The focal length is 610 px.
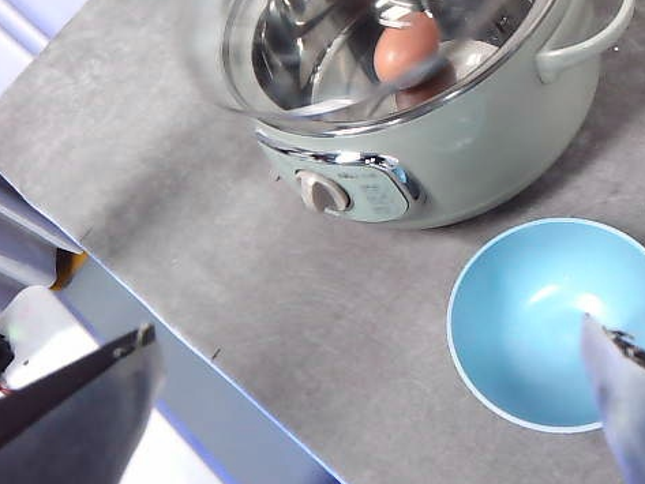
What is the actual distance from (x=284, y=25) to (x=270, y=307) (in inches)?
8.53

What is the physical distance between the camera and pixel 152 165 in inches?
24.74

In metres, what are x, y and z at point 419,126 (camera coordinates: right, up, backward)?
(0.053, 0.064, -0.332)

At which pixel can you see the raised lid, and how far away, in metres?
(299, 62), 0.479 metres

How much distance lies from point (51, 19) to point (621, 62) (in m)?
1.35

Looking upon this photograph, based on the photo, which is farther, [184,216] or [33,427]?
[184,216]

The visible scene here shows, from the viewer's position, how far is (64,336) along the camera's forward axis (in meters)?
0.58

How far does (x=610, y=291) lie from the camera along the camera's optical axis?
35.0cm

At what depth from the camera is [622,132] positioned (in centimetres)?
41.1

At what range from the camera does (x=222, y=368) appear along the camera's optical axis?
477 mm

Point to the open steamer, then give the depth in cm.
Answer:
[476, 157], 35.8 cm

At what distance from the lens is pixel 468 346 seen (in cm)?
35.2

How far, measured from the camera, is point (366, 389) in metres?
0.41

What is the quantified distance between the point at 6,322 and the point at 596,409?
53.6cm

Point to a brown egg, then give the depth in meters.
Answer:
(405,48), 0.426 meters

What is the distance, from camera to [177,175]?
0.60 m

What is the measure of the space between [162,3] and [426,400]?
1.966 feet

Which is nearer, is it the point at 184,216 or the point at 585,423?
the point at 585,423

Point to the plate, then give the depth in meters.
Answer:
(563, 321), 0.365 meters

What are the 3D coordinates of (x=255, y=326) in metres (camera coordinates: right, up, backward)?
(-0.051, -0.065, -0.480)

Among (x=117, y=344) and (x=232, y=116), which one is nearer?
(x=117, y=344)
